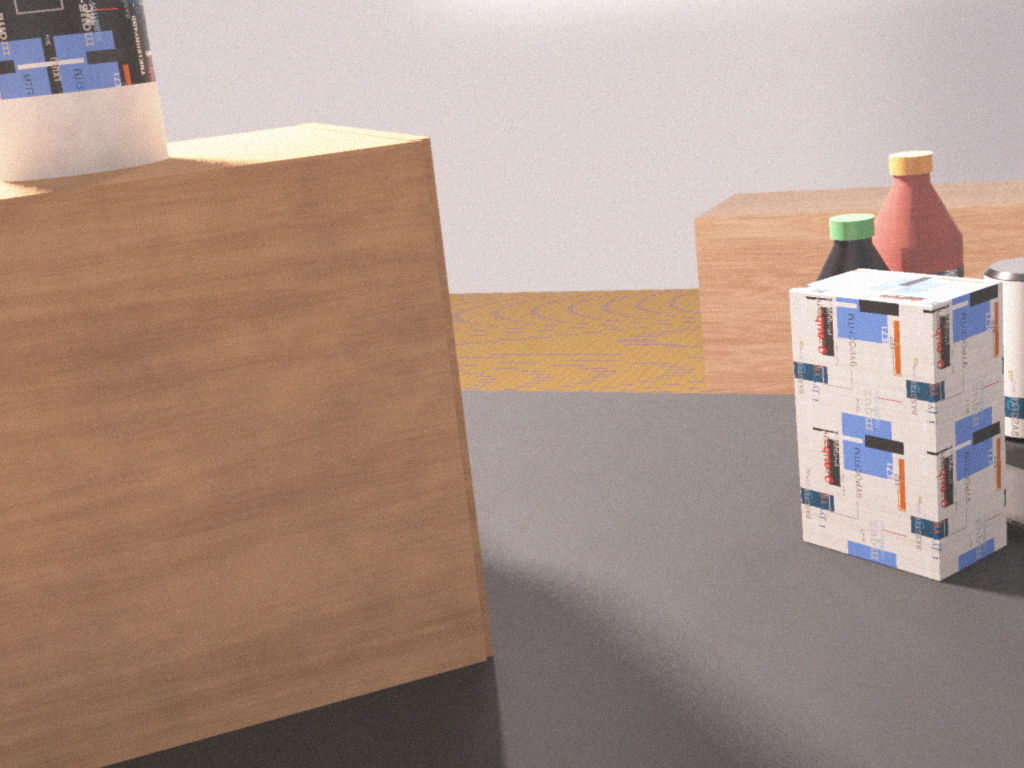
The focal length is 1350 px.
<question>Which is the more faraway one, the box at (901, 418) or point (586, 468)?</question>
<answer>Point (586, 468)</answer>
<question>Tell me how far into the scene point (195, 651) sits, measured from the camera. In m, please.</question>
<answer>About 0.66m</answer>
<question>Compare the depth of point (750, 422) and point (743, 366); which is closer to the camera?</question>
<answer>Point (750, 422)</answer>
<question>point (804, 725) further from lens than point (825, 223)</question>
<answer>Nope</answer>
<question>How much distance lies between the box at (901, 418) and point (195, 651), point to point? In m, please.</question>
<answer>About 0.39m</answer>
